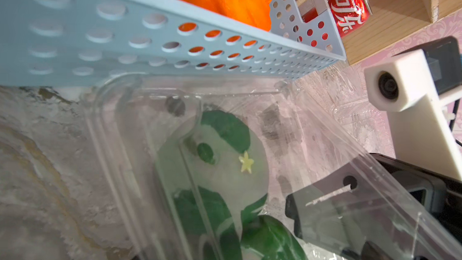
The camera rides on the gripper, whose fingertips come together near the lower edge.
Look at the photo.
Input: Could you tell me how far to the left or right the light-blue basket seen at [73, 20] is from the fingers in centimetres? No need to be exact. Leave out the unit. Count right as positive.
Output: -6
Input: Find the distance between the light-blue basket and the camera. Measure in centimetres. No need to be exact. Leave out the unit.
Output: 7
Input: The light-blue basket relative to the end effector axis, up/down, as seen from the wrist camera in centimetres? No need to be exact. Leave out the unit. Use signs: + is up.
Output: 9
